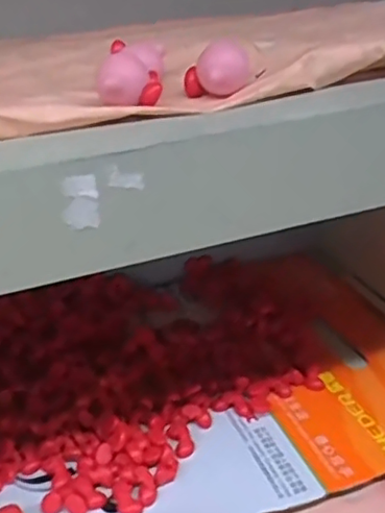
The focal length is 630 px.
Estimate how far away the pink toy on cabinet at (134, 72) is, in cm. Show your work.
Edge pixels: (98, 72), (163, 72)
True size ≈ 3.5 cm
Size in the image = 163 - 98 = 65 px
Depth = focal length × true size / size in the image = 630 × 3.5 / 65 = 33.9 cm
